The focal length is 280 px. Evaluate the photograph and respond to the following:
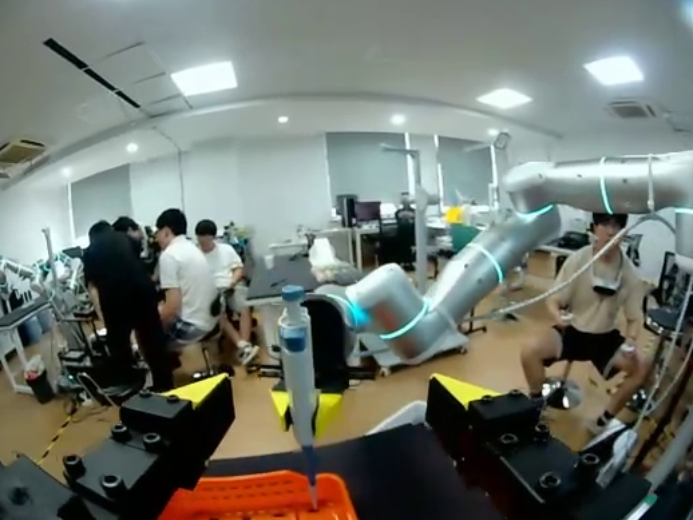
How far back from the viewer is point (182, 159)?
4.217 meters

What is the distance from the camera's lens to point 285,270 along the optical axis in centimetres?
198.4

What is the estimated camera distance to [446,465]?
395 mm

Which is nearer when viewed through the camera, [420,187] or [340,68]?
[420,187]

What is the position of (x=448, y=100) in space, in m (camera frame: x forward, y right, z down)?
(3.498, 1.522, -2.332)

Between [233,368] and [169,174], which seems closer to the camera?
[233,368]

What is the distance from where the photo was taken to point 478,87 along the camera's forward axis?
2872 millimetres

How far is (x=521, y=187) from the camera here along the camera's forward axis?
18.75 inches

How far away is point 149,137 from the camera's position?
3002 mm

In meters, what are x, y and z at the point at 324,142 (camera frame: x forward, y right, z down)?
(4.950, -0.383, -2.190)

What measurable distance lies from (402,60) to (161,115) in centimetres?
285.1

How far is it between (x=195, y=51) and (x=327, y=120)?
9.051ft

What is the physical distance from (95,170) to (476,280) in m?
5.913

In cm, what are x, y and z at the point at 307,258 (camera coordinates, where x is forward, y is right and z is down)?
(234.6, -32.6, -1.1)

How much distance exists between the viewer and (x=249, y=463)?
0.420m

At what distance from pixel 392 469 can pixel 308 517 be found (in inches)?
6.91

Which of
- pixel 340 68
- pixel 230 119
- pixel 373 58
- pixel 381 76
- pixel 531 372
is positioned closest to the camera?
pixel 531 372

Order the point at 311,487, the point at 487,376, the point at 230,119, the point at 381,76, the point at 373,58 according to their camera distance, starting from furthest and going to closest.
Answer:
the point at 230,119
the point at 381,76
the point at 373,58
the point at 487,376
the point at 311,487

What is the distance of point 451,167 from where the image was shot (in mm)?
5773

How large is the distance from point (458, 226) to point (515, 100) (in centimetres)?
241.9

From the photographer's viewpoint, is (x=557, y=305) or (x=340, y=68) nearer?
(x=557, y=305)

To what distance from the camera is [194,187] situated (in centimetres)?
436.4

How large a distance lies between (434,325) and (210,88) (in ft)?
10.076
